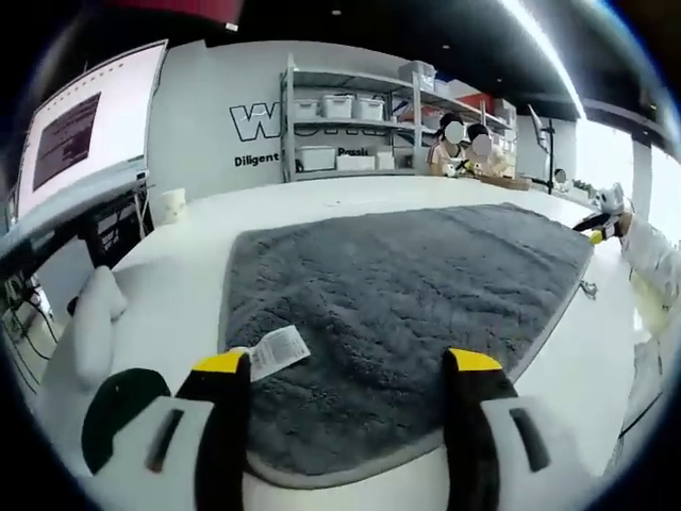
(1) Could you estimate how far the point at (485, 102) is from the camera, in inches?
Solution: 130.4 inches.
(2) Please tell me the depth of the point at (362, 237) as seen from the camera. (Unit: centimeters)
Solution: 29.3 centimeters.
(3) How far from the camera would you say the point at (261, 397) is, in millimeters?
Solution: 92 millimeters.
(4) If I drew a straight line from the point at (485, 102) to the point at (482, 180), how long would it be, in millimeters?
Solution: 4018 millimeters.
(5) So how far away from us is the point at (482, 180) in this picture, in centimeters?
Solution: 131.0 centimeters.
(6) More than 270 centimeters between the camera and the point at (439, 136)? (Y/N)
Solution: N.
